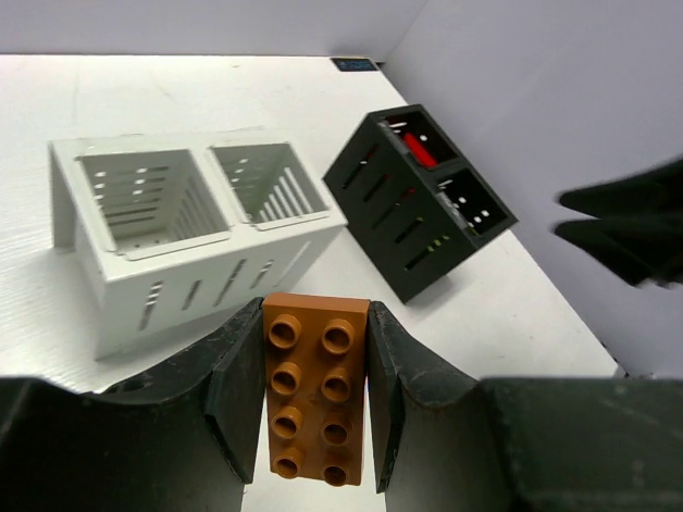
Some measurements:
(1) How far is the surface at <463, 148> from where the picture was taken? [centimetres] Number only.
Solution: 81.6
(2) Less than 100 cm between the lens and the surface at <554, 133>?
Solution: Yep
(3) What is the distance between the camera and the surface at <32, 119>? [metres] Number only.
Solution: 0.406
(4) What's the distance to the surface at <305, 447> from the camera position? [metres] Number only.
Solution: 0.141
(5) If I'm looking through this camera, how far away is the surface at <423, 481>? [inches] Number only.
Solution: 2.5
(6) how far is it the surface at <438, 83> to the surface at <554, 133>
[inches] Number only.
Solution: 9.2
